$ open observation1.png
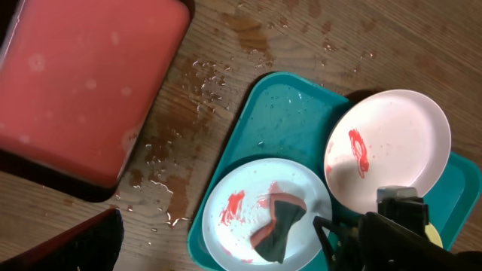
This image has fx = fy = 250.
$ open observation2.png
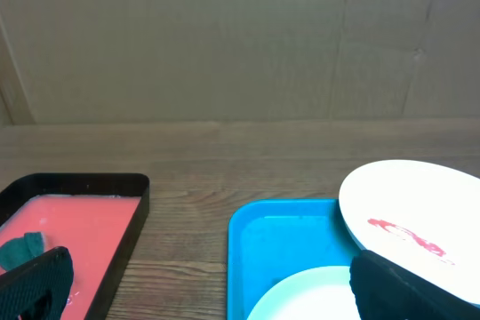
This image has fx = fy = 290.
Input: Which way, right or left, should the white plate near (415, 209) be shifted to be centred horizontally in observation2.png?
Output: left
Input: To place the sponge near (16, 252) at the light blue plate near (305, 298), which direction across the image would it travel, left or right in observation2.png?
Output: right
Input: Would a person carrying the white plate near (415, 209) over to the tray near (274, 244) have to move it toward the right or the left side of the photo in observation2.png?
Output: left
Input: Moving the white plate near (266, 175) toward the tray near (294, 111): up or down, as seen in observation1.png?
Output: up
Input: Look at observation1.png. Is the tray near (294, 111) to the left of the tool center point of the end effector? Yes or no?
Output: No.
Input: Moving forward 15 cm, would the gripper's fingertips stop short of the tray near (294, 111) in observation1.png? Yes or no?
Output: Yes.
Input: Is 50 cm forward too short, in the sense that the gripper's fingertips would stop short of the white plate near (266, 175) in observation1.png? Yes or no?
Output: No.
